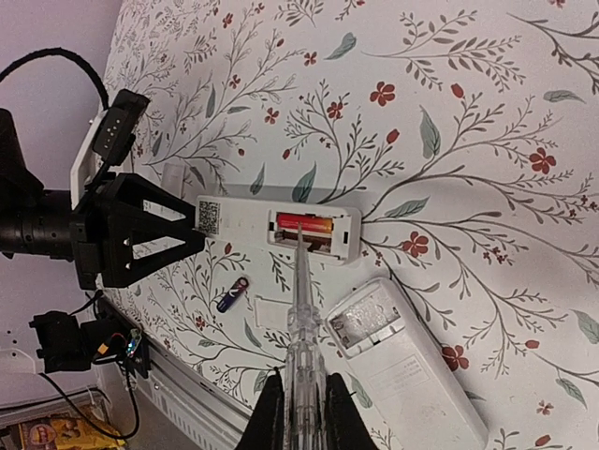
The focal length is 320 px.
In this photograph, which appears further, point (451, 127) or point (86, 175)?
point (86, 175)

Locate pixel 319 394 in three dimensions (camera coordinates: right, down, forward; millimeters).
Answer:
(5, 45, 77)

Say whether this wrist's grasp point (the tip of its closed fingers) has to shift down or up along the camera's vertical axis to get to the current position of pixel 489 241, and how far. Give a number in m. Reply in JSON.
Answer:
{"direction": "up", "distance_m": 0.042}

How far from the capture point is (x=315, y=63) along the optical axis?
8.49 inches

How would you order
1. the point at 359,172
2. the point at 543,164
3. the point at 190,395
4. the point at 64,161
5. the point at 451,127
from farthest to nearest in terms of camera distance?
1. the point at 64,161
2. the point at 190,395
3. the point at 359,172
4. the point at 451,127
5. the point at 543,164

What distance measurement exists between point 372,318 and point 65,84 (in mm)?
672

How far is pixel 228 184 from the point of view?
0.27 m

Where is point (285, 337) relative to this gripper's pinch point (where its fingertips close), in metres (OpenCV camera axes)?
(-0.013, 0.038, 0.147)

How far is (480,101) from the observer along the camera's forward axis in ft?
0.50

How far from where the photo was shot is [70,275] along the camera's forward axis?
55.4 cm

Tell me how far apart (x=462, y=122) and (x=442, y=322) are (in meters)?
0.12

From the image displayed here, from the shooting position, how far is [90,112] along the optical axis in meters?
0.53

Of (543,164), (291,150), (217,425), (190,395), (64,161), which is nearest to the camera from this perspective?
(543,164)

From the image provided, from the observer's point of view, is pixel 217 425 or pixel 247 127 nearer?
pixel 247 127

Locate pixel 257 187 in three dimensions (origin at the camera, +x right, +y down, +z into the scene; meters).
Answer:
(-0.035, -0.028, 0.253)

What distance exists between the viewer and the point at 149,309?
382 millimetres

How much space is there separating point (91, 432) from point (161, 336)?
1.557ft

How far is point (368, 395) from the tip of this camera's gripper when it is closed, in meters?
0.11

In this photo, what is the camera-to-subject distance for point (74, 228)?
182 mm

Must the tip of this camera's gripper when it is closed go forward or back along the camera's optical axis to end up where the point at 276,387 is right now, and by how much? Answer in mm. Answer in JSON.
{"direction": "back", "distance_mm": 19}

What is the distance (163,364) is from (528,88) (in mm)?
468

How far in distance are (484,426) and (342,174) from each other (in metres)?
0.19

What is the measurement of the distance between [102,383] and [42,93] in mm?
636

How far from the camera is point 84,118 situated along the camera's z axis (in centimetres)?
52.0

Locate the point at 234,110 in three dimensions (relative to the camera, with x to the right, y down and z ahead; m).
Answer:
(-0.059, -0.100, 0.267)

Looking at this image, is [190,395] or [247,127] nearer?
[247,127]

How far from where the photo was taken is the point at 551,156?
13.0 cm
